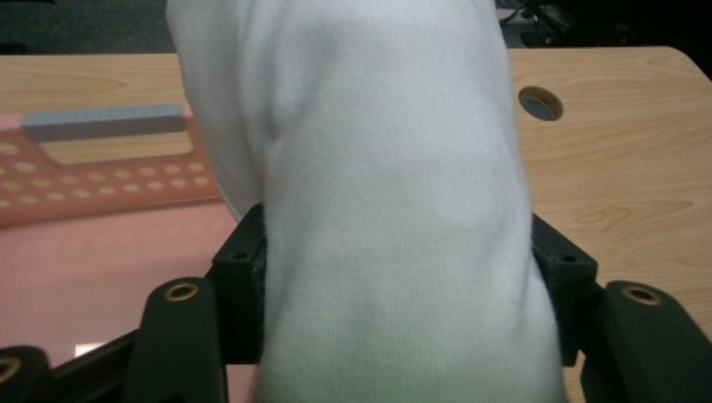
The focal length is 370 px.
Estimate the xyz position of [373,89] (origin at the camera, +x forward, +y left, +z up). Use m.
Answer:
(0.068, -0.003, 0.021)

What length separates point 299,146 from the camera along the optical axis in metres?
0.072

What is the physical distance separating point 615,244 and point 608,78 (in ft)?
0.754

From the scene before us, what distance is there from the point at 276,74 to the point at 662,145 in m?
0.457

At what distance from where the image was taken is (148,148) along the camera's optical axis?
0.991 ft

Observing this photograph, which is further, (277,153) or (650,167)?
(650,167)

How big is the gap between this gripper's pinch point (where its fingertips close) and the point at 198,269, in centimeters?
18.3

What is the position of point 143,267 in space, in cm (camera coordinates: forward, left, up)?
(24.4, 14.3, -4.4)

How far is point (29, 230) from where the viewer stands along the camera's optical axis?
9.61 inches

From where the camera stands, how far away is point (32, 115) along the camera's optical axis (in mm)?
195

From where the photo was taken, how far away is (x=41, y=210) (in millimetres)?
242

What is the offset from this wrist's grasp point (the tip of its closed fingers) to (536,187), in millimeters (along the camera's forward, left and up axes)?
(216, -154, 21)

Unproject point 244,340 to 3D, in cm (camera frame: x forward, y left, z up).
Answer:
(7.4, 2.3, -2.8)

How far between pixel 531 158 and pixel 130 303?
349mm

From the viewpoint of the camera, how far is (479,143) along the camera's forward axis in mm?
68

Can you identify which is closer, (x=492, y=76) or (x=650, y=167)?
(x=492, y=76)

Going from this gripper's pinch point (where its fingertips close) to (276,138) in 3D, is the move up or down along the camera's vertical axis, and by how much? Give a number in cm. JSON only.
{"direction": "up", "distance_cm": 2.1}

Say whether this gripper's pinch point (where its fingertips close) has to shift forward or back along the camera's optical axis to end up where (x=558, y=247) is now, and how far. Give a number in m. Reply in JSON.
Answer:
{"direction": "back", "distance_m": 0.033}

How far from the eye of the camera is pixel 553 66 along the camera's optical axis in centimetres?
42.3

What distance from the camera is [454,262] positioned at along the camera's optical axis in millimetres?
61

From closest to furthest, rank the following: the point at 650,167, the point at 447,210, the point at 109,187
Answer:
the point at 447,210 < the point at 109,187 < the point at 650,167

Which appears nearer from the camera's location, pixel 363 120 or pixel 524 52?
pixel 363 120

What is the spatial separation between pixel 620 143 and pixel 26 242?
0.518 m

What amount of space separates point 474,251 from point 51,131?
0.234 meters

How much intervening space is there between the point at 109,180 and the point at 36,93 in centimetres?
15.5

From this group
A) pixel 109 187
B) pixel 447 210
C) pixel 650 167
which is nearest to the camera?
pixel 447 210

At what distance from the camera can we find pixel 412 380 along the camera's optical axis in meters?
0.056
